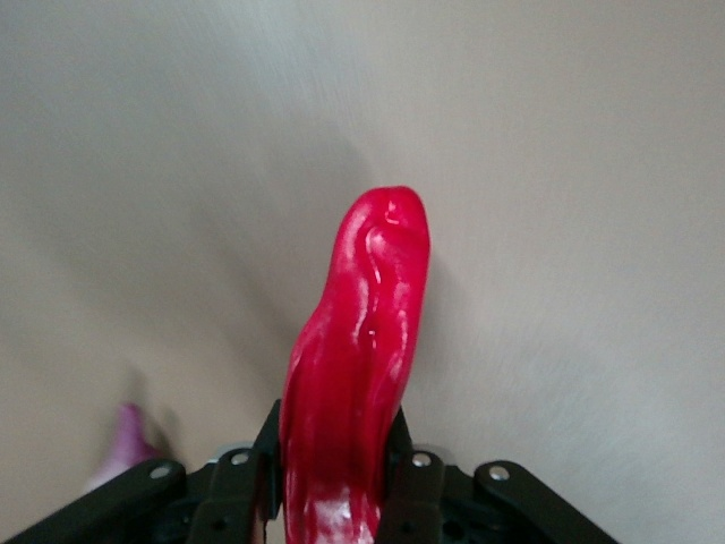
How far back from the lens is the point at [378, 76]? 17.3 centimetres
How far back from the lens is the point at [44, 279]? 19.3 centimetres
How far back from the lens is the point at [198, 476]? 11.7 centimetres
